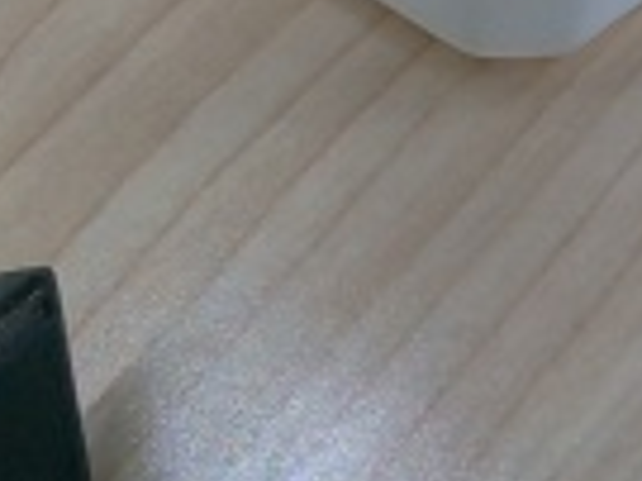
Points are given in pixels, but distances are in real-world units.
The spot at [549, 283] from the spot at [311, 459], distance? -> 3.0cm
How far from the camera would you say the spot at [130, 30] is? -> 12.7cm
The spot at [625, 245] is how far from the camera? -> 10.6cm
